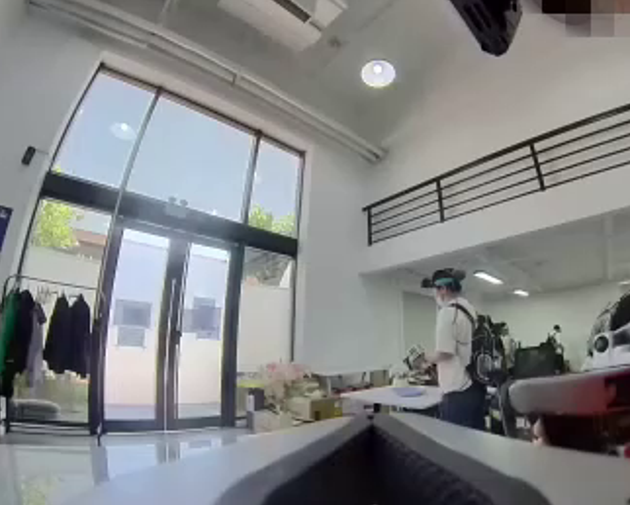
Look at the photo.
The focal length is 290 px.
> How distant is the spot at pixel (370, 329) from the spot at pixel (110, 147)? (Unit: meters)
4.887m
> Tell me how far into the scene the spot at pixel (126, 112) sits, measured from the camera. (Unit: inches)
Roughly 143.0in from the viewpoint.
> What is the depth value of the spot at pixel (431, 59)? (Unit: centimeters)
Somewhere near 453.5cm.
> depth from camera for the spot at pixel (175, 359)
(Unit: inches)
137.5in from the camera.
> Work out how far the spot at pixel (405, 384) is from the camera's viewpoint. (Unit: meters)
Maybe 2.139m.
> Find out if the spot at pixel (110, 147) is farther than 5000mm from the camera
no
